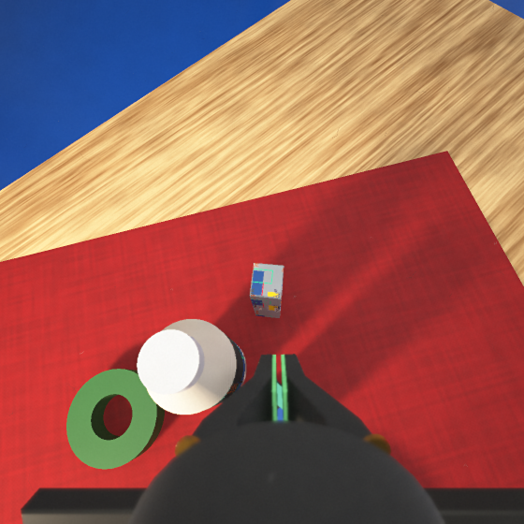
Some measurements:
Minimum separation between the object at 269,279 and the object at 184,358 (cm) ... 2.9
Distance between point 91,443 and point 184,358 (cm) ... 15.3
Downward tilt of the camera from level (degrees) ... 70
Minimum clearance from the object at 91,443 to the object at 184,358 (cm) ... 2.0
